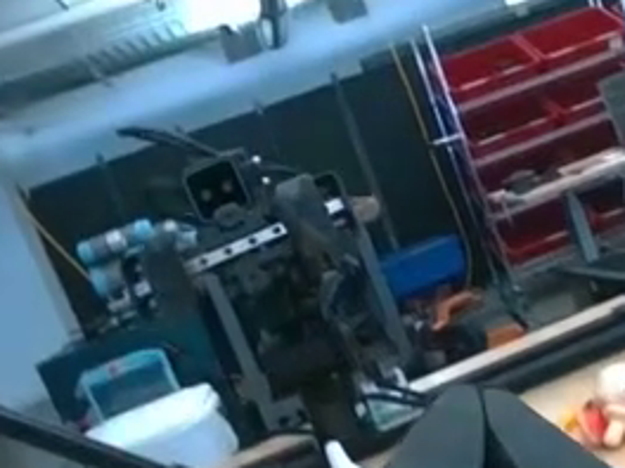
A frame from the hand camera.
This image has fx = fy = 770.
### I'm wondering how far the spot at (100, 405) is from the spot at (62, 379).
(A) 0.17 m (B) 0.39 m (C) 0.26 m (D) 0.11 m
(C) 0.26 m

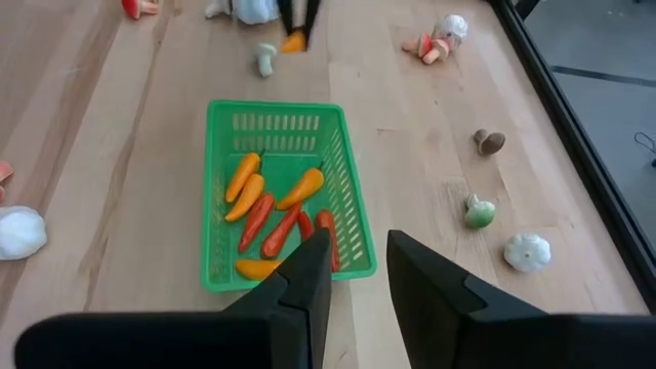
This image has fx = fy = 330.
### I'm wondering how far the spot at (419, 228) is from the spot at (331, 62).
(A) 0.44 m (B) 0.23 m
(B) 0.23 m

